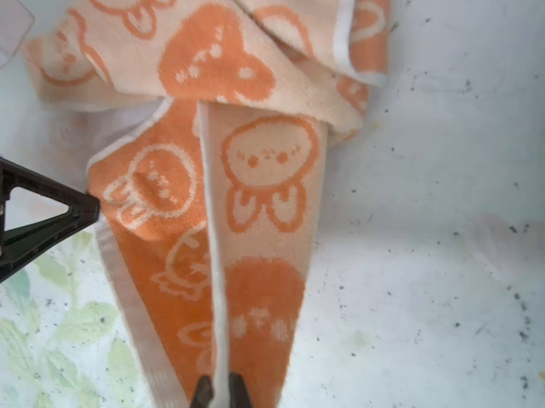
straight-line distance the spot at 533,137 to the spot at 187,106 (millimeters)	183
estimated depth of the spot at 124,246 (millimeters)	174
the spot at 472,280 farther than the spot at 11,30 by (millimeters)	53
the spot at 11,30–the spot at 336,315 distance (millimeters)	216
